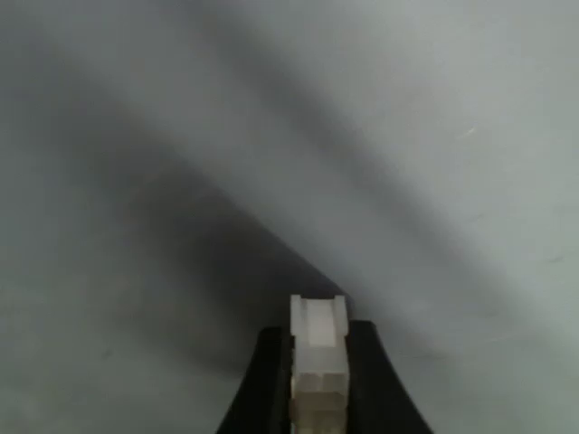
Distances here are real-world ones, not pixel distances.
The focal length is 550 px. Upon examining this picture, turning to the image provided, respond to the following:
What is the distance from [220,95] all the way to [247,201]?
23 millimetres

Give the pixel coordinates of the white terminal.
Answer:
[318,363]

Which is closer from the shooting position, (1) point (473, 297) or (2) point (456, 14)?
(2) point (456, 14)

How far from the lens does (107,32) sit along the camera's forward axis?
0.10 meters

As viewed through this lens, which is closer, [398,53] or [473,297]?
[398,53]

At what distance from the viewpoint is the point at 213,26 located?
0.346 feet

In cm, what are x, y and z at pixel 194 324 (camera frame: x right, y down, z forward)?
(-2.3, 2.6, 13.1)

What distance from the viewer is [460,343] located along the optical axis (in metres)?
0.14

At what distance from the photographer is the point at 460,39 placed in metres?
0.11

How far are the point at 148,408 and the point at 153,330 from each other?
0.91 inches

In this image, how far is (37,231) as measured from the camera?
0.12 m

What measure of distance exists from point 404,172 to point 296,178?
2.3 centimetres

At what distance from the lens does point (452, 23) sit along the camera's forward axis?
107 mm

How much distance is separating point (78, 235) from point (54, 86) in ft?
0.10

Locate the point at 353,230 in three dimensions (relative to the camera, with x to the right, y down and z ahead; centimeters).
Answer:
(1.4, 0.3, 12.3)

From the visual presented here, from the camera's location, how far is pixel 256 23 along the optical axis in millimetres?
105

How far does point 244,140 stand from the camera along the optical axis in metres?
0.11

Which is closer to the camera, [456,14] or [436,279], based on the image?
[456,14]
